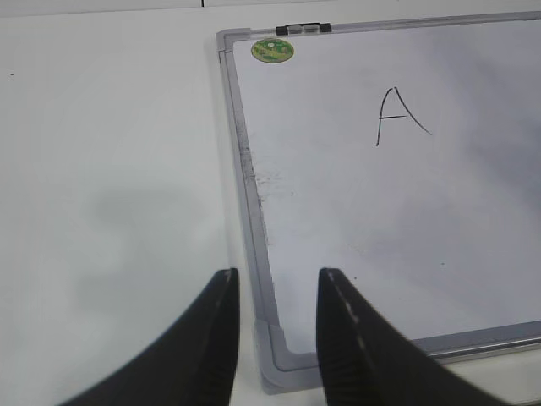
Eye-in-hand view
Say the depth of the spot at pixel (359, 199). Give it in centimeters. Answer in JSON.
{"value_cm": 39}
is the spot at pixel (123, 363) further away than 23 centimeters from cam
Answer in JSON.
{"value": true}
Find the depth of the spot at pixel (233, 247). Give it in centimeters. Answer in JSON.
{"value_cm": 36}
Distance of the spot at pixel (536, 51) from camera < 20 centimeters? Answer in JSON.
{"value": false}
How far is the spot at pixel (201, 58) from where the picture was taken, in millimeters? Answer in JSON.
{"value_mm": 537}
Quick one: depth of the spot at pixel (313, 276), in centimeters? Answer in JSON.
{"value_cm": 34}
